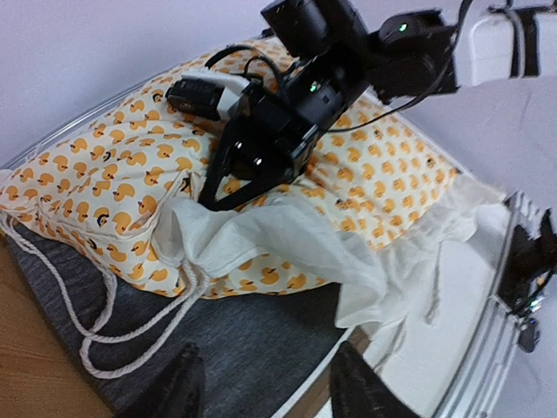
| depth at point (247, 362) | 24.2 centimetres |
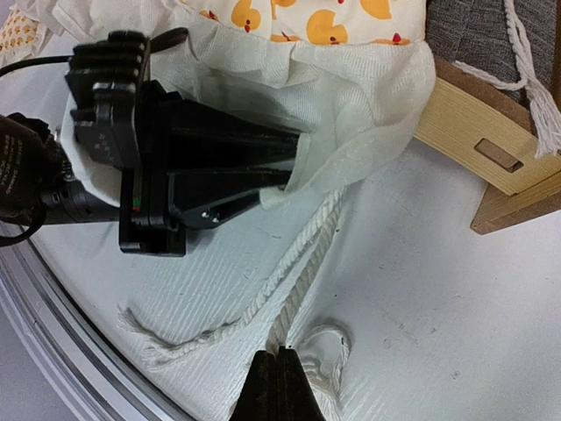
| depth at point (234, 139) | 15.6 centimetres |
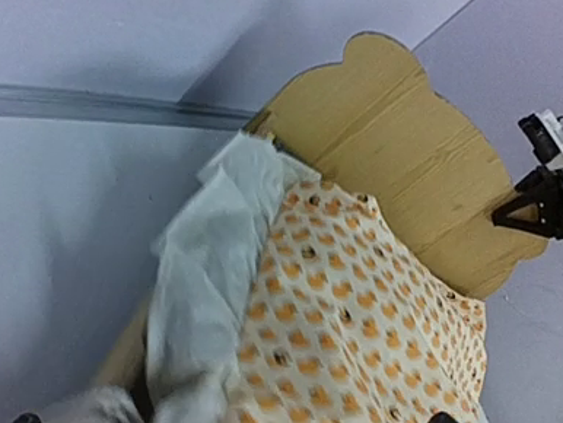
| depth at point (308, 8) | 60.6 centimetres |
